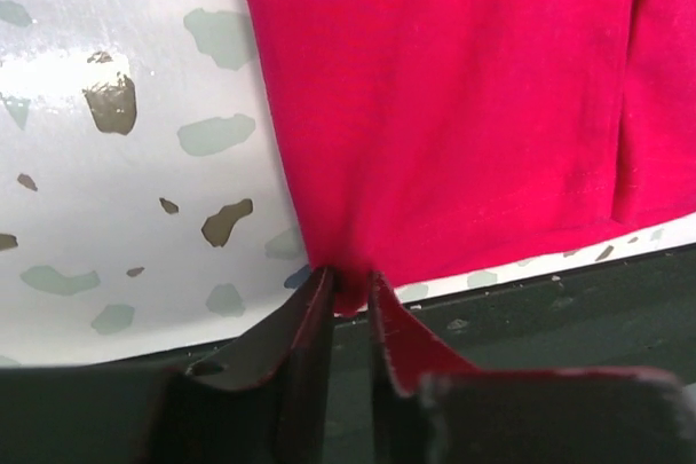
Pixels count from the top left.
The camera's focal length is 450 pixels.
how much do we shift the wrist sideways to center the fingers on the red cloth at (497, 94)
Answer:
About 47 mm to the right.
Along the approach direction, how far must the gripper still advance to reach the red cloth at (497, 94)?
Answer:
36 mm or so.
